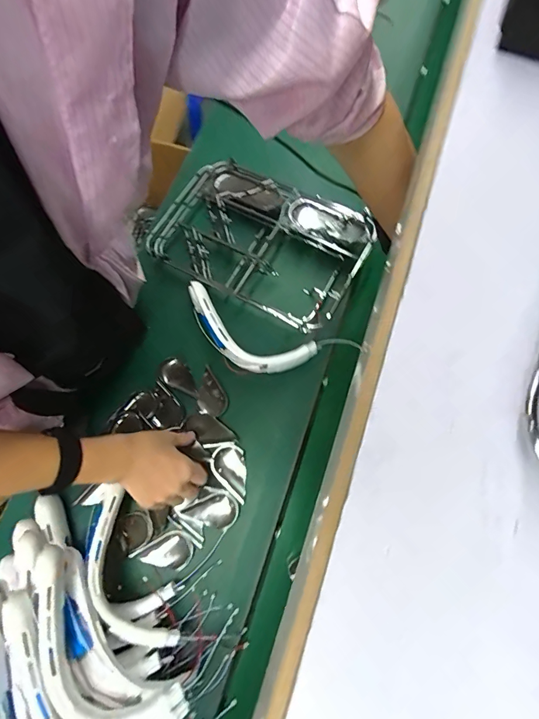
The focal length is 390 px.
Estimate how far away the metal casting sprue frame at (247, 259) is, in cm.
67.1
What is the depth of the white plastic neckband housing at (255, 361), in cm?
62.3
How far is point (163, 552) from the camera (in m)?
0.542
